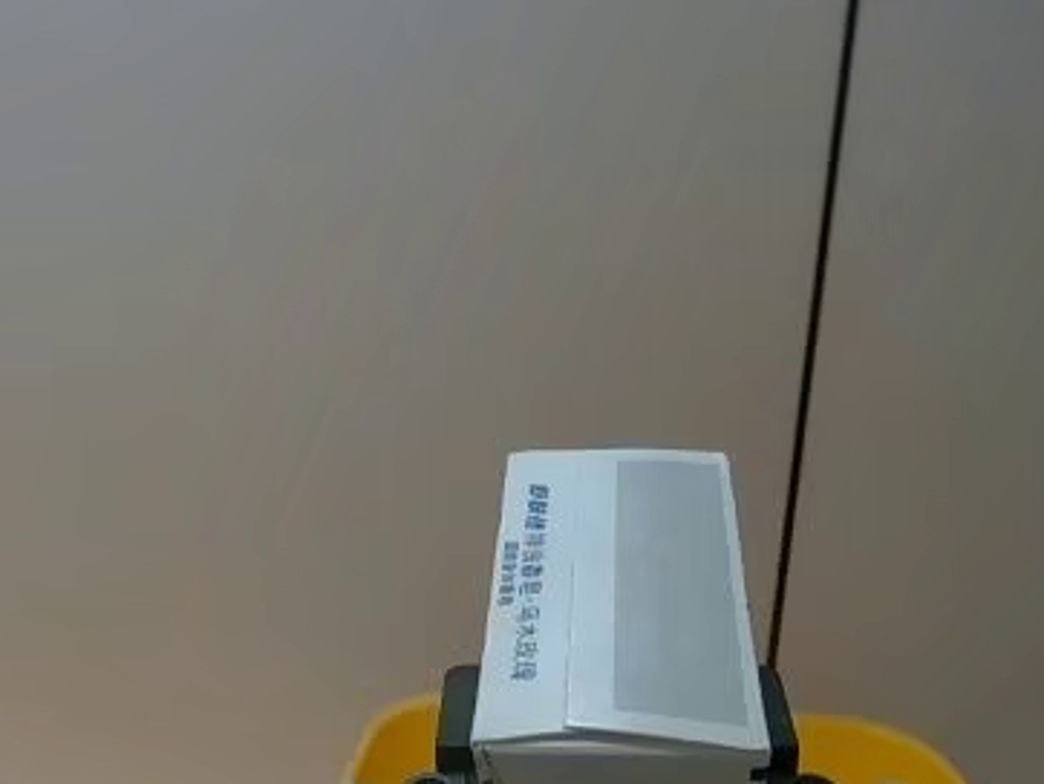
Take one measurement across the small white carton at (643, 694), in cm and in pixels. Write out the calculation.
Physical size ~ 3.6 cm
Endpoints: (478, 700), (760, 690)
Size in pixels = sqrt((760 - 478)**2 + (700 - 690)**2) = 282 px
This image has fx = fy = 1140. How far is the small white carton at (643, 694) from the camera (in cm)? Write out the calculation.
Depth = focal length * physical size / size in pixels = 1140 * 3.6 / 282 = 14.6 cm
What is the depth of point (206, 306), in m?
0.402
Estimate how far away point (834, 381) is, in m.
0.404
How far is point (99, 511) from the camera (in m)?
0.425
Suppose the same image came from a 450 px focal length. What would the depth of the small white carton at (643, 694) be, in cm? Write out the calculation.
Depth = focal length * physical size / size in pixels = 450 * 3.6 / 282 = 5.7 cm
